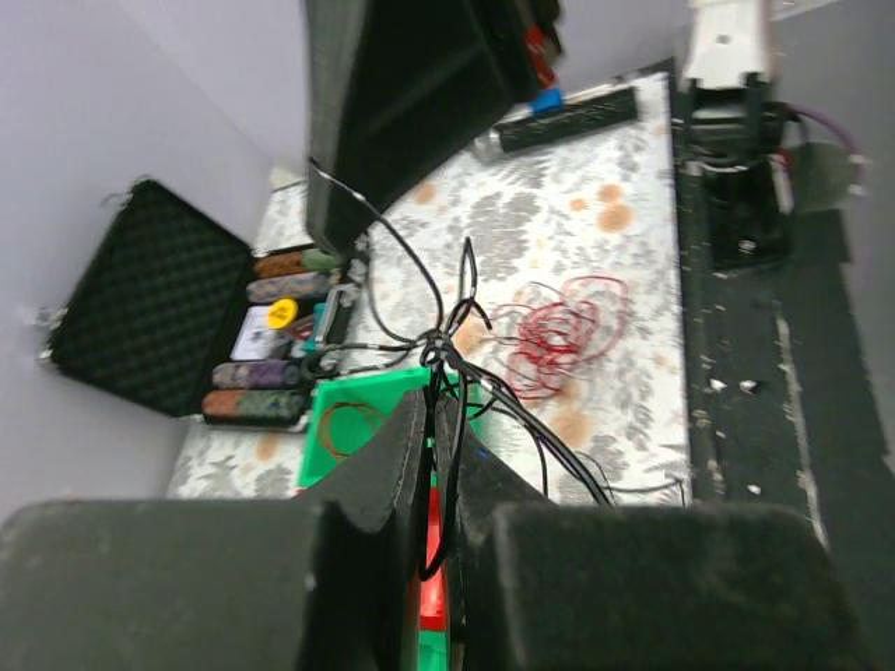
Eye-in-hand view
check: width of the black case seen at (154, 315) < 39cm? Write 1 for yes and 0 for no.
1

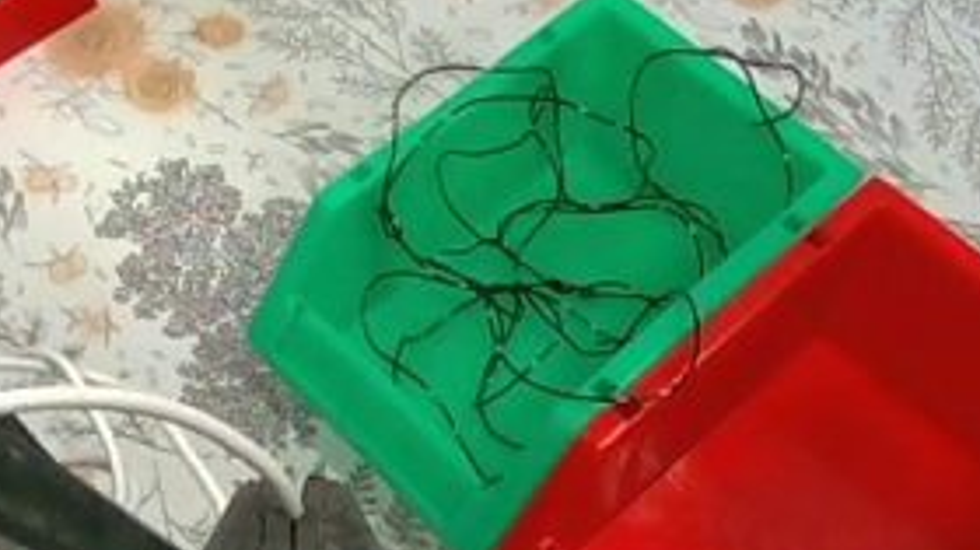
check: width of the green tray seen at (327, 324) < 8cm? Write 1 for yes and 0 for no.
0

